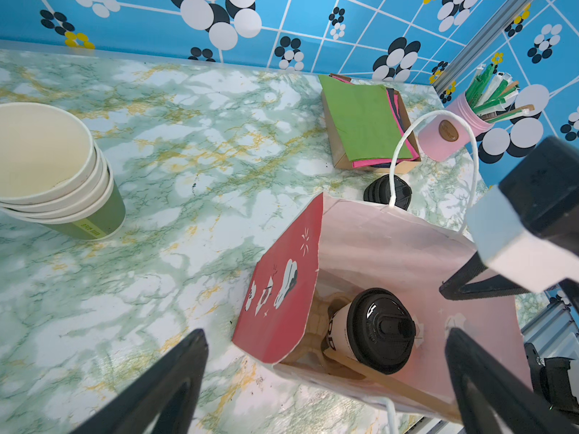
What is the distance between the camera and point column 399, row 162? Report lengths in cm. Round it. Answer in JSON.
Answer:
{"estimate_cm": 51}
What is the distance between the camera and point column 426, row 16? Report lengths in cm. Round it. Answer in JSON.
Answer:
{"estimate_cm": 55}
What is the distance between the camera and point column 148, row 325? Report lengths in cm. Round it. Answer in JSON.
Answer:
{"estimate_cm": 35}
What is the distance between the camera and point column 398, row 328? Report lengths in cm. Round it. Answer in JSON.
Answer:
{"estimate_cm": 28}
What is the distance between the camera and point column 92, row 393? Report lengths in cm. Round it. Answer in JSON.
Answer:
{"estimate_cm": 32}
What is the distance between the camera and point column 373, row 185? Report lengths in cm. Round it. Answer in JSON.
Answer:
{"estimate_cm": 49}
